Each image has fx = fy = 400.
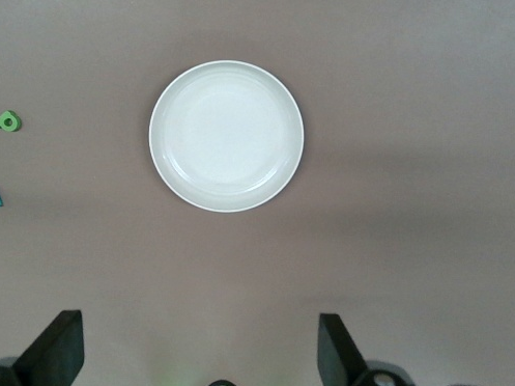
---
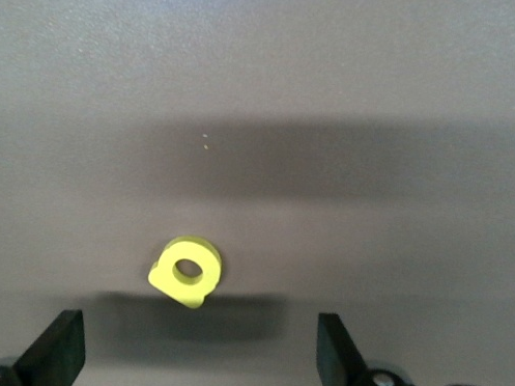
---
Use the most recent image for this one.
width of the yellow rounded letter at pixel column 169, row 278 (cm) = 2.5
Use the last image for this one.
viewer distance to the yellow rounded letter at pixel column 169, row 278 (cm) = 15.4
